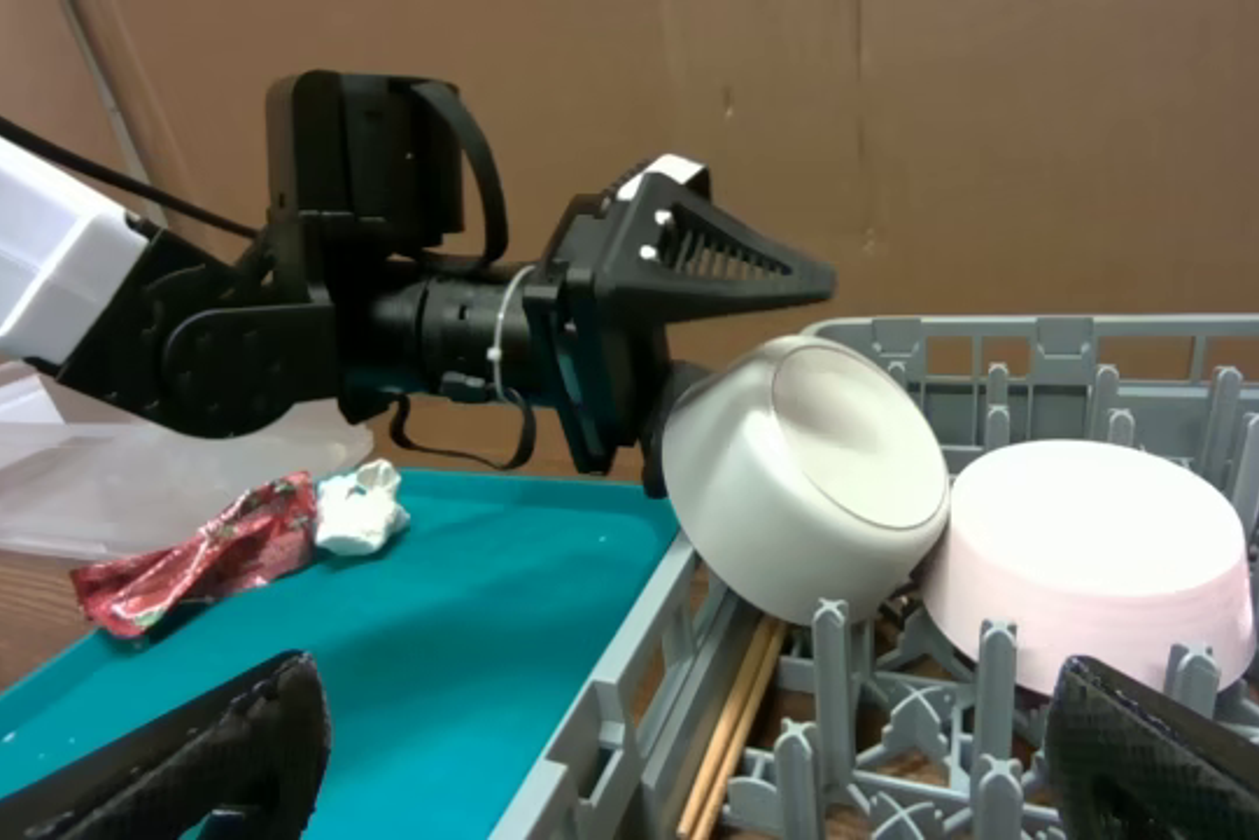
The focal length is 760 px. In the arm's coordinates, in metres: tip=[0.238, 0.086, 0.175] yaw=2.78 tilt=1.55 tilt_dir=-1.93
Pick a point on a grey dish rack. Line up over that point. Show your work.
Grey dish rack: pixel (605, 789)
Where the gripper would land: below the picture
Offset right in the picture ≈ -0.036 m
Offset up in the picture ≈ 0.074 m
Picture right, in the arm's axes = (cos(yaw), sin(yaw)) = (cos(2.78), sin(2.78)) = (-0.935, 0.354)
Picture up, in the arm's axes = (-sin(yaw), cos(yaw)) = (-0.354, -0.935)
Move = offset right * picture right + offset up * picture up = -0.036 * (-0.935, 0.354) + 0.074 * (-0.354, -0.935) = (0.007, -0.082) m
Goal = tip + move = (0.238, 0.086) + (0.007, -0.082) = (0.245, 0.004) m
Length of the move = sqrt(0.007^2 + (-0.082)^2) = 0.082 m
Already lined up (within 0.02 m)? 0.082 >= 0.02, so no
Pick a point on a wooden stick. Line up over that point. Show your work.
Wooden stick: pixel (733, 703)
Where the gripper would land: below the picture
Offset right in the picture ≈ 0.001 m
Offset up in the picture ≈ 0.146 m
Picture right, in the arm's axes = (cos(yaw), sin(yaw)) = (cos(2.78), sin(2.78)) = (-0.935, 0.354)
Picture up, in the arm's axes = (-sin(yaw), cos(yaw)) = (-0.354, -0.935)
Move = offset right * picture right + offset up * picture up = 0.001 * (-0.935, 0.354) + 0.146 * (-0.354, -0.935) = (-0.053, -0.136) m
Goal = tip + move = (0.238, 0.086) + (-0.053, -0.136) = (0.185, -0.050) m
Length of the move = sqrt((-0.053)^2 + (-0.136)^2) = 0.146 m
Already lined up (within 0.02 m)? 0.146 >= 0.02, so no
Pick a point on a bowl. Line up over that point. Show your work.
Bowl: pixel (807, 474)
Where the gripper would land: below the picture
Offset right in the picture ≈ 0.035 m
Offset up in the picture ≈ 0.162 m
Picture right, in the arm's axes = (cos(yaw), sin(yaw)) = (cos(2.78), sin(2.78)) = (-0.935, 0.354)
Picture up, in the arm's axes = (-sin(yaw), cos(yaw)) = (-0.354, -0.935)
Move = offset right * picture right + offset up * picture up = 0.035 * (-0.935, 0.354) + 0.162 * (-0.354, -0.935) = (-0.090, -0.139) m
Goal = tip + move = (0.238, 0.086) + (-0.090, -0.139) = (0.148, -0.053) m
Length of the move = sqrt((-0.090)^2 + (-0.139)^2) = 0.166 m
Already lined up (within 0.02 m)? 0.166 >= 0.02, so no
